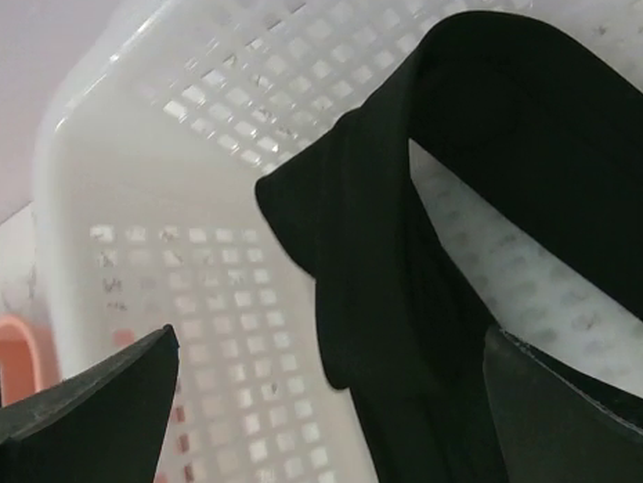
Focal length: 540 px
Input: Tell me the distance between the camera and the point at (219,211).
Output: Around 0.247 m.
Input: What's the range from the camera to the point at (617,328)?
Output: Around 0.187 m.
Input: What margin of depth does the point at (293,276) have over the point at (328,195)?
Output: Around 0.041 m.
Input: Could you estimate how far the point at (376,426) is from the camera?
Output: Around 0.228 m.
Input: Roughly how far is the point at (293,276) from the point at (617,328) in the actual scene?
Output: Around 0.142 m.
